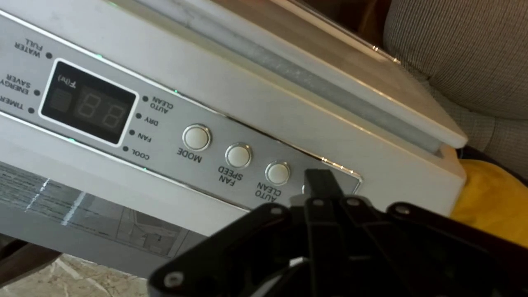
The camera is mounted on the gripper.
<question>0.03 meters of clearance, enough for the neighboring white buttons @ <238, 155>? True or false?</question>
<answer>True</answer>
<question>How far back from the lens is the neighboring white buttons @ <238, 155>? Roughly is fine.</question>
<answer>17 centimeters</answer>
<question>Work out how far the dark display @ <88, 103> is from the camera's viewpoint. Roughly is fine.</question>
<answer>16 centimeters</answer>
